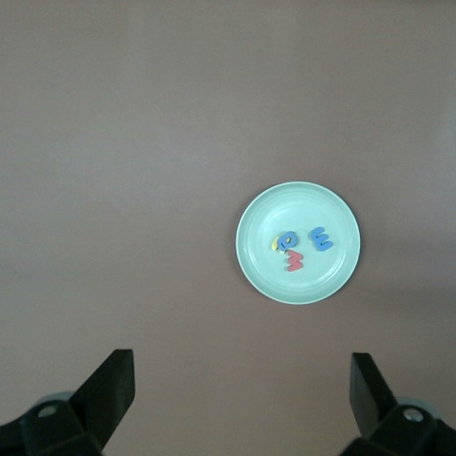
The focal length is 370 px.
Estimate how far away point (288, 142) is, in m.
0.606
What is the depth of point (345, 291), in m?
0.622
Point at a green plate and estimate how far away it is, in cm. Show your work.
Location: (297, 208)
Endpoints: (254, 199), (341, 286)
Span in pixels = √((341 − 254)² + (286 − 199)²) = 123 px
True span ≈ 19.9 cm
Depth = focal length × true span ÷ span in pixels = 370 × 19.9 ÷ 123 = 59.9 cm
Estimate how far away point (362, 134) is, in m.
0.598
